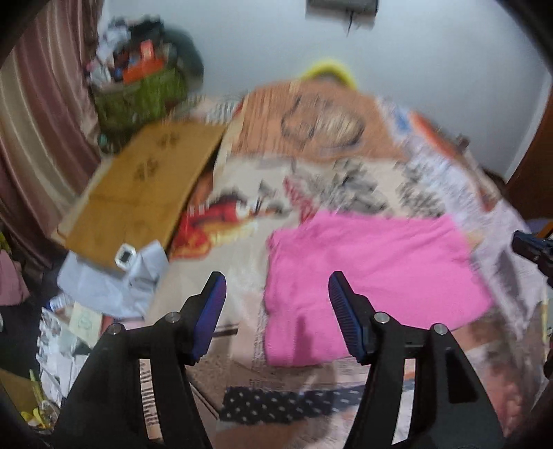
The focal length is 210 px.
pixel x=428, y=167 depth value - 0.375 metres
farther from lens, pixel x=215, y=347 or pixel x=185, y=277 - pixel x=185, y=277
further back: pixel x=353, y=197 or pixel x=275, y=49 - pixel x=275, y=49
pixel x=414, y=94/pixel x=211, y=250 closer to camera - pixel x=211, y=250
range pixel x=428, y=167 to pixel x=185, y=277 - 0.507 metres
